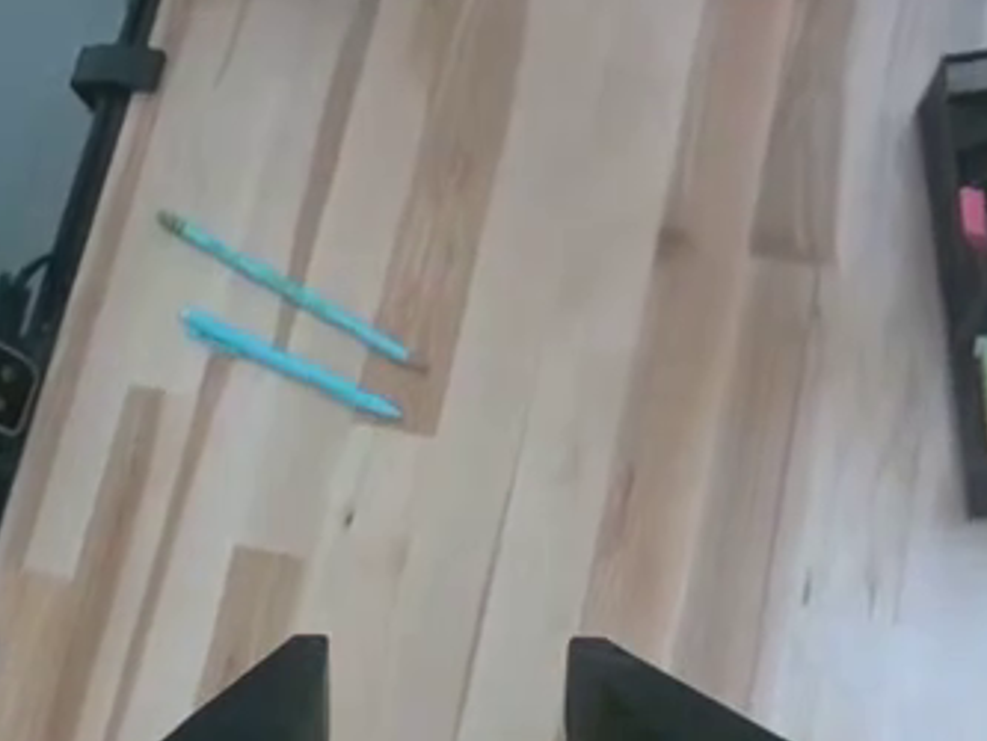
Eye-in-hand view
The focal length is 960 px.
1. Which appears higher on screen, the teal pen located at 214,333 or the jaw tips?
the teal pen located at 214,333
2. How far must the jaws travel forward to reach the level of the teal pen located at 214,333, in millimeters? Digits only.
430
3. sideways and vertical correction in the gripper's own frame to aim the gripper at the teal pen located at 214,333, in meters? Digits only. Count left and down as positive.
0.088, 0.040
